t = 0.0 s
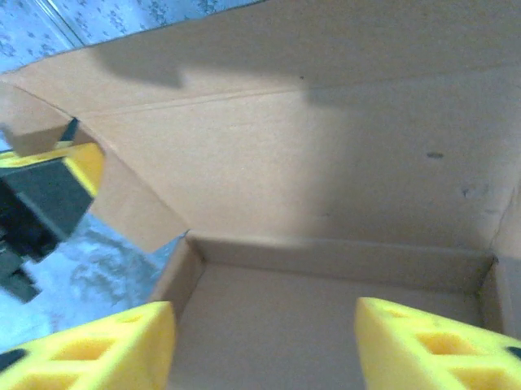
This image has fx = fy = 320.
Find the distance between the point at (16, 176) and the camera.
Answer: Somewhere near 18.2 centimetres.
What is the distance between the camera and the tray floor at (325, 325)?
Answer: 28.8 centimetres, roughly.
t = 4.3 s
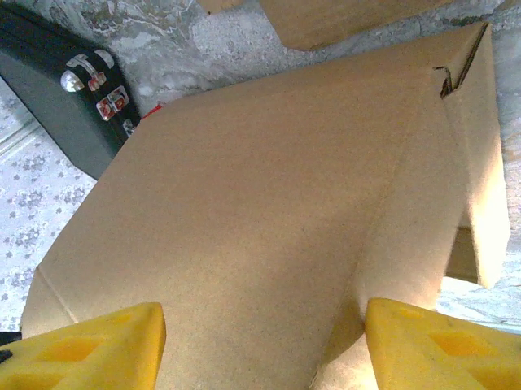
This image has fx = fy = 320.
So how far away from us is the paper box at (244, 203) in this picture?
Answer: The depth is 14.5 centimetres.
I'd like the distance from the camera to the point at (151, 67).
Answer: I'd say 33.6 centimetres.
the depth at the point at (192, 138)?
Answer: Roughly 22.1 centimetres.
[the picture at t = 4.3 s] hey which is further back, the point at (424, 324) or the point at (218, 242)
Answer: Probably the point at (218, 242).
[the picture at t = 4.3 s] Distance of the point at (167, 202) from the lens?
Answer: Estimated at 18.5 centimetres.
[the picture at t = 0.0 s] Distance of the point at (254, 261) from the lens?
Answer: Around 33.6 centimetres.
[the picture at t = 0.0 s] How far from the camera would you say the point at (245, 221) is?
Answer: 29.2 centimetres, roughly.
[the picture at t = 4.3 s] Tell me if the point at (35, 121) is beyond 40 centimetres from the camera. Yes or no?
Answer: Yes.
